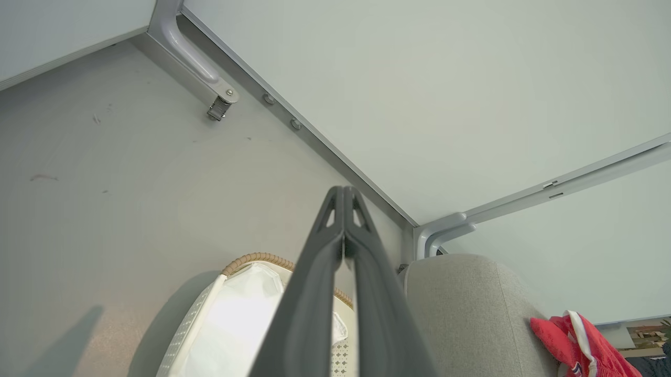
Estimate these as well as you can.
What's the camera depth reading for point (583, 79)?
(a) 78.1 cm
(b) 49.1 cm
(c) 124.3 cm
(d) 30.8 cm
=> b
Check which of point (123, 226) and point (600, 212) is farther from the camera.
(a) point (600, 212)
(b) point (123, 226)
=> a
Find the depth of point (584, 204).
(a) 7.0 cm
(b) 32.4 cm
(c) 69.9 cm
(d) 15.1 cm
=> c
